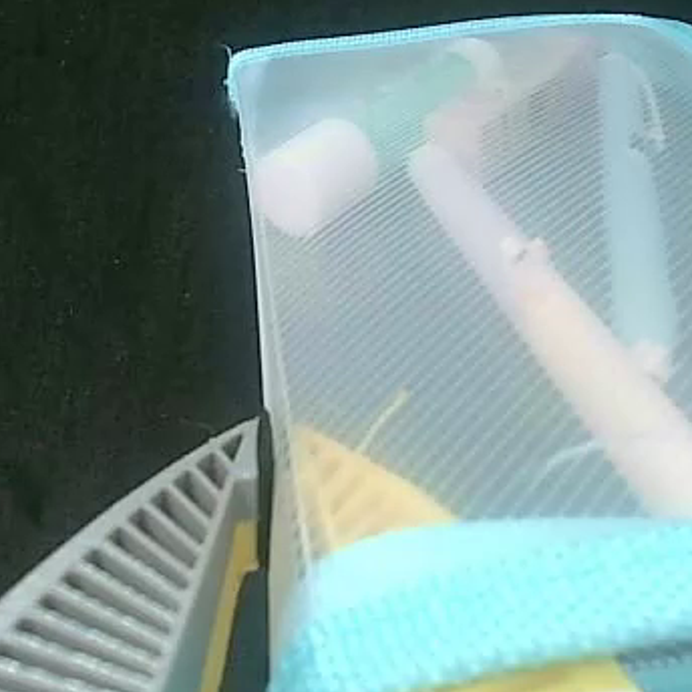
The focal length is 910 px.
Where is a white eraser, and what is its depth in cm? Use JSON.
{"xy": [312, 174], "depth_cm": 25.8}
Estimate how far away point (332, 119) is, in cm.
26.5
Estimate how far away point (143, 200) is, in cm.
27.9
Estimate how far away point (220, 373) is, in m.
0.279
